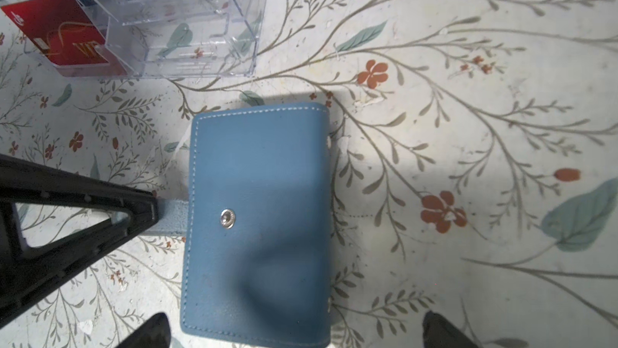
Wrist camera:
The holder at 258,227 is staying where it is; to get the red VIP card there, must it go farther from the camera or closer to it? closer
If the holder at 258,227 were slid to the red VIP card, which way would it move in the image, down or up? up
For a robot that picked up the holder at 258,227, which way would it carry it to reach the red VIP card, left or right in the frame? left
